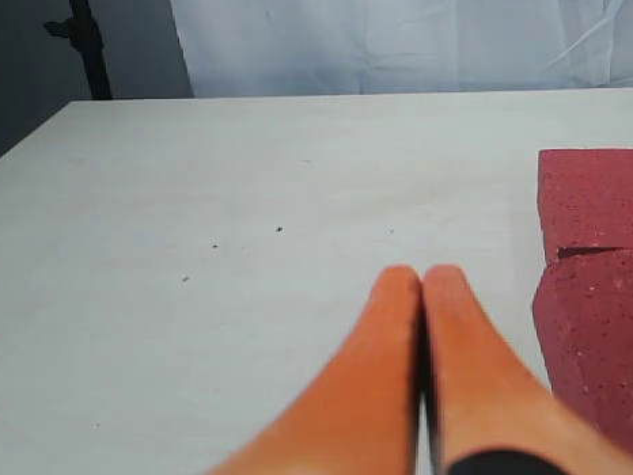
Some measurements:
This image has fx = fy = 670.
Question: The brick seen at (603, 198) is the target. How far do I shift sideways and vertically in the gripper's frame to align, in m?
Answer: Shift 0.118 meters to the right and 0.109 meters down.

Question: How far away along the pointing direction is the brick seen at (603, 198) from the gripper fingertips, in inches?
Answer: Estimated 11.0 inches.

